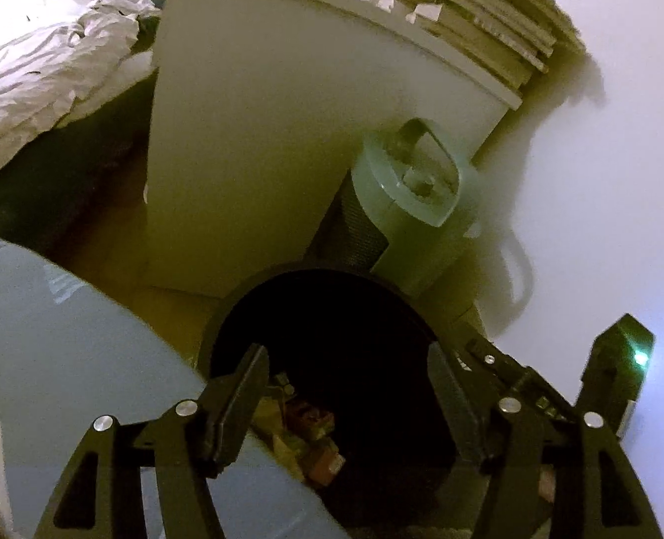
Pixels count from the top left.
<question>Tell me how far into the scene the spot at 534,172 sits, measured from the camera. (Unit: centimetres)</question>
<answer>From the lens, the spot at 534,172 is about 40.1 cm away.</answer>
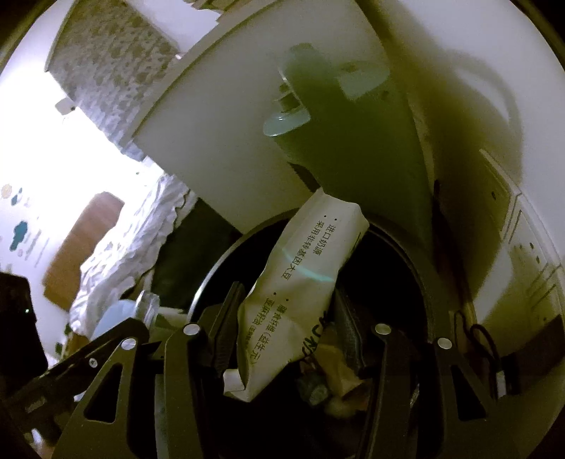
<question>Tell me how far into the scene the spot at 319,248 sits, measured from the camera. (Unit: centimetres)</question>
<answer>From the lens, the spot at 319,248 is about 11.3 cm away.</answer>
